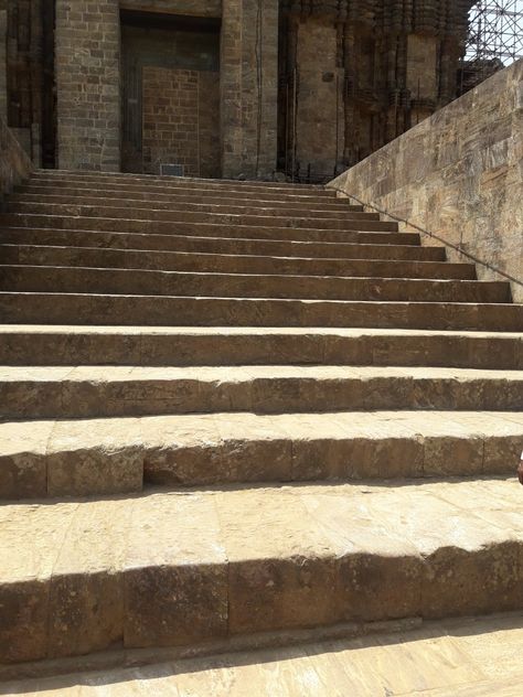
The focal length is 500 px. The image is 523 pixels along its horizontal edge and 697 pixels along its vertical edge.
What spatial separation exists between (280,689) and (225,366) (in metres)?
2.22

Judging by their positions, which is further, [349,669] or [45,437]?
[45,437]

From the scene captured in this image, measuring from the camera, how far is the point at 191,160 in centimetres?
1459

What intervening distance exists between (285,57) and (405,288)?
13701 millimetres

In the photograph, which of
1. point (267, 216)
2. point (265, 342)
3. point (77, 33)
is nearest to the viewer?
point (265, 342)

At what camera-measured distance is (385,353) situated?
389 cm

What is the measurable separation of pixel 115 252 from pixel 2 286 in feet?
3.42

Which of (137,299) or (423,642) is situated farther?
(137,299)

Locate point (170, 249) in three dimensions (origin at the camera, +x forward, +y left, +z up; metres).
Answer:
(5.37, 0.98, 1.07)

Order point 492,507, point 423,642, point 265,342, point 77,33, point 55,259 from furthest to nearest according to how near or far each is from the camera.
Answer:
point 77,33 → point 55,259 → point 265,342 → point 492,507 → point 423,642

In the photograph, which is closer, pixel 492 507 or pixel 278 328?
pixel 492 507

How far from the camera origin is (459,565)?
6.60ft

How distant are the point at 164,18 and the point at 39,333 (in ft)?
45.6

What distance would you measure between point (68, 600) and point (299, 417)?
5.60ft

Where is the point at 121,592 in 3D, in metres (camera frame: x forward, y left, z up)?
(1.76, 0.50, -0.87)

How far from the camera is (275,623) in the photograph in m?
1.90

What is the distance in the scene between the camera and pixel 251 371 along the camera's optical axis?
342 cm

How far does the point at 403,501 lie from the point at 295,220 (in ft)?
15.8

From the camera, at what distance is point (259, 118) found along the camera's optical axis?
13453mm

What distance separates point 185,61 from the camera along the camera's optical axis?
1448cm

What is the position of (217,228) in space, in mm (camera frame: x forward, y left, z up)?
(5926, 520, 1428)

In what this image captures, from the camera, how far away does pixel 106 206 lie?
6.24 metres

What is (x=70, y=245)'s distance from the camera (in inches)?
205
